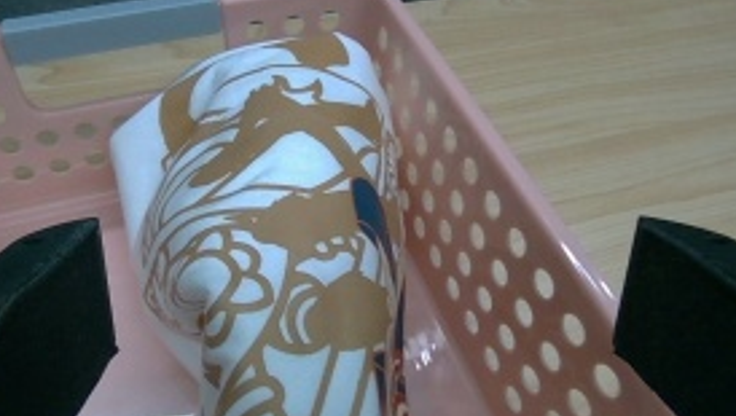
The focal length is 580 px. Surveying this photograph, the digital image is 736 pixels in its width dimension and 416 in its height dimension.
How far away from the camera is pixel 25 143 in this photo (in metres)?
0.23

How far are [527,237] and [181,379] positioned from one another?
0.427 feet

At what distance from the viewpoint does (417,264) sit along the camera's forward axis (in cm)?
24.2

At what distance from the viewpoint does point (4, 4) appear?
1374mm

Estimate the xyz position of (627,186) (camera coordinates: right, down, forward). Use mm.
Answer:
(125, -10, 294)

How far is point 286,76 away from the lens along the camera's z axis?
0.631 ft

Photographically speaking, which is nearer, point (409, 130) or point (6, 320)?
point (6, 320)

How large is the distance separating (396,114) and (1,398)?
19.2 centimetres

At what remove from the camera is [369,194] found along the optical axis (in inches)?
6.63

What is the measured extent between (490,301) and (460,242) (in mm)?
23

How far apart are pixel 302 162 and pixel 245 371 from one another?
65 mm

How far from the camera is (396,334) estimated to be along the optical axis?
15.9 centimetres

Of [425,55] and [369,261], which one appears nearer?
[369,261]

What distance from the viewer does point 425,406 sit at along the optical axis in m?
0.21

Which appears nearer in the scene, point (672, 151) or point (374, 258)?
point (374, 258)

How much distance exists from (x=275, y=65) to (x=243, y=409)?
12.4cm

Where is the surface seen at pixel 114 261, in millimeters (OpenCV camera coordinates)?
(-106, 22, 234)

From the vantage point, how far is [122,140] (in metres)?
0.22

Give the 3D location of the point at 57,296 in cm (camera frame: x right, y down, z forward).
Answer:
(-4.2, 1.2, 7.5)

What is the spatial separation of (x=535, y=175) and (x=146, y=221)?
0.19m

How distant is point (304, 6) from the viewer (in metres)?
0.23

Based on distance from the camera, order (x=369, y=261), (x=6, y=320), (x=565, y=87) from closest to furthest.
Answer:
(x=6, y=320) < (x=369, y=261) < (x=565, y=87)

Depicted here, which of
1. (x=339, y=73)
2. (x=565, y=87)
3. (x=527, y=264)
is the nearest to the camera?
(x=527, y=264)
